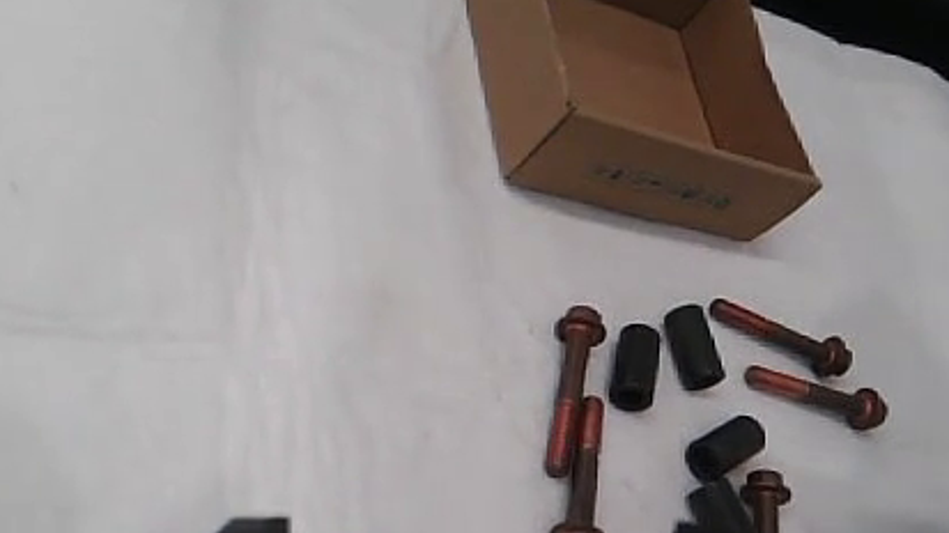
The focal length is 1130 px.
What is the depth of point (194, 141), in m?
0.409
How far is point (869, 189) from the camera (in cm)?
65.0
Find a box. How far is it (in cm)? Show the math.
Pixel: (635, 86)
Endpoints: (467, 5), (802, 146)
Apparent size = √((802 − 467)² + (146 − 5)²) = 363 px
Actual size ≈ 17.2 cm
Depth = focal length × actual size ÷ apparent size = 1130 × 17.2 ÷ 363 = 53.5 cm
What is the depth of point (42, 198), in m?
0.365
